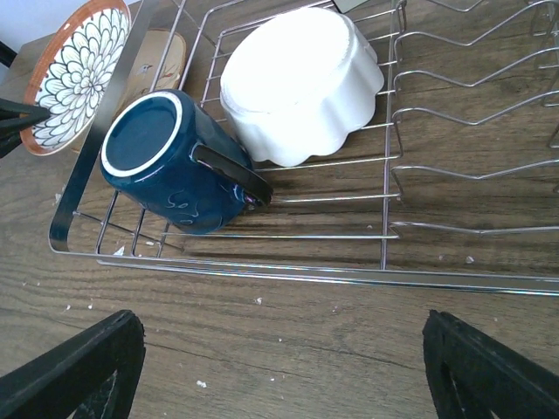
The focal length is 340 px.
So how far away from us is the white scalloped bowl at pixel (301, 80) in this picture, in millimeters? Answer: 248 mm
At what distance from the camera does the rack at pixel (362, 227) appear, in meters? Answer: 0.263 m
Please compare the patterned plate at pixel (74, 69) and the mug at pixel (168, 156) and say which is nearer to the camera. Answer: The mug
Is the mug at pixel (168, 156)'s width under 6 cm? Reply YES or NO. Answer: NO
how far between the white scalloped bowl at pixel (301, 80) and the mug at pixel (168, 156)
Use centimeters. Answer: 11.1 cm
